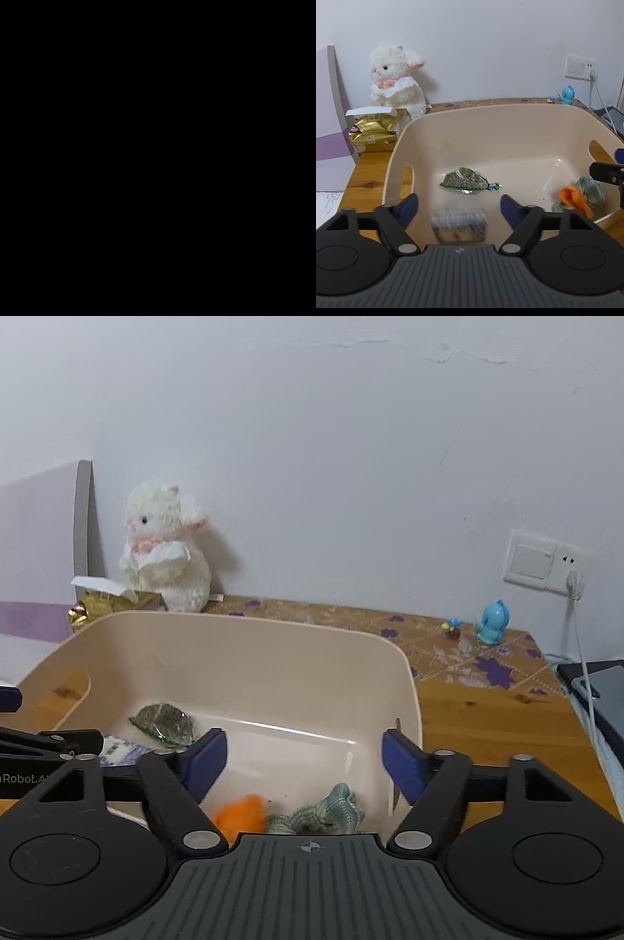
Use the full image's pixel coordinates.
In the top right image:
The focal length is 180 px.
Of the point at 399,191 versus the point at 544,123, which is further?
the point at 544,123

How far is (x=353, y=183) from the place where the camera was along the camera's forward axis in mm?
302

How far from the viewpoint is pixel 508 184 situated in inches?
11.41

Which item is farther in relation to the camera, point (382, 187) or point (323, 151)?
point (323, 151)

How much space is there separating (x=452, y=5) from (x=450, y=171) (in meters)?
0.45

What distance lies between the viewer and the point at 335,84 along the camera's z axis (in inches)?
15.88

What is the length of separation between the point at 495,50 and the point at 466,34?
103mm

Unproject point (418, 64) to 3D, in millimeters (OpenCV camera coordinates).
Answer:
(-128, -228, 392)

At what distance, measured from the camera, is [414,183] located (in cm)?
22.8

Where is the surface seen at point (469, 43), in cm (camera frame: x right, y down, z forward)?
(0.4, -32.7, 44.9)

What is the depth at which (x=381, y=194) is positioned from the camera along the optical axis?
28.4 centimetres

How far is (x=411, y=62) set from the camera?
0.39 meters

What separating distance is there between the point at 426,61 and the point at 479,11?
224 millimetres

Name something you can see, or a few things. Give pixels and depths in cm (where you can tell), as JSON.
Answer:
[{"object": "wood table", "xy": [369, 179], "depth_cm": 31.1}, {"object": "blurred packet", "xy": [459, 224]}, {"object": "white plush", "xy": [398, 78], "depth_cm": 39.1}, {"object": "green bag", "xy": [468, 182], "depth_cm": 27.2}]

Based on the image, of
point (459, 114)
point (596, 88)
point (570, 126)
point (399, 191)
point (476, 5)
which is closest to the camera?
point (399, 191)

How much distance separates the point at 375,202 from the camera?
0.884 feet

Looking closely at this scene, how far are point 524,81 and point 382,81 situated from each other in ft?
1.46

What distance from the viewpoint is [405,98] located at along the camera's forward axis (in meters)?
0.40
